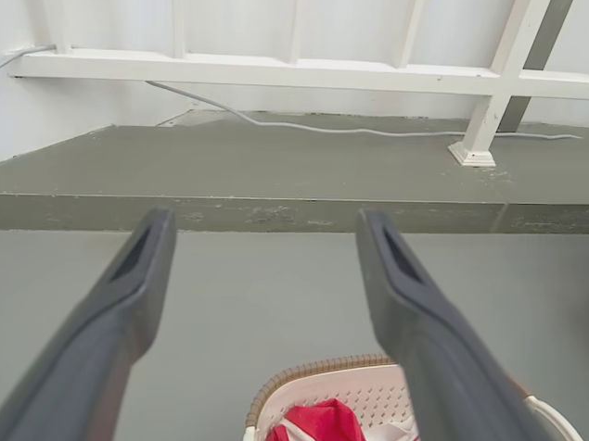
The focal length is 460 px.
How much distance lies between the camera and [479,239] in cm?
87.6

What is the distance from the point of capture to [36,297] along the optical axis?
2.097ft

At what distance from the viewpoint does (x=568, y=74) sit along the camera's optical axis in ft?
2.910

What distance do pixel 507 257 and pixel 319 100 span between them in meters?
0.513

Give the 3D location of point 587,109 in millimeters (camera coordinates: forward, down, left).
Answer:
(1154, -272, -712)

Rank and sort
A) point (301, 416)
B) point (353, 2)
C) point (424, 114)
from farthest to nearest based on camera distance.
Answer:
1. point (424, 114)
2. point (353, 2)
3. point (301, 416)

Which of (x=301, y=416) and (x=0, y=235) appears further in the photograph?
(x=0, y=235)

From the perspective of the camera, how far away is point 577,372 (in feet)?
2.199

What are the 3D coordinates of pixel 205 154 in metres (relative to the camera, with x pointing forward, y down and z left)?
(0.864, -0.129, 0.173)

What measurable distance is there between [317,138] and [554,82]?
1.459ft

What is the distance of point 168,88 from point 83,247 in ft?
1.164

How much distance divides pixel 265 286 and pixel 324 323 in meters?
0.106

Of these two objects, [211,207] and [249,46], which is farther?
[249,46]

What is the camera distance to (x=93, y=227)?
0.757m

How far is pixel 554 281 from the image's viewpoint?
2.673 ft

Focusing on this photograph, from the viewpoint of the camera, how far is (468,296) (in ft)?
2.488

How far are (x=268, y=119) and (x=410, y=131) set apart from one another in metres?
0.318

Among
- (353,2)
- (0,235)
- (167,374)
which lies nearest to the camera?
(167,374)

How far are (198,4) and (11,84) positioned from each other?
1.291 feet

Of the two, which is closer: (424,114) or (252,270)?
(252,270)

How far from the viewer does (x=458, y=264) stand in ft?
2.675

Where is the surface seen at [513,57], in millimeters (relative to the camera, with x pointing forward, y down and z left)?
(824, -289, -385)

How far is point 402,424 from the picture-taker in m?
0.540
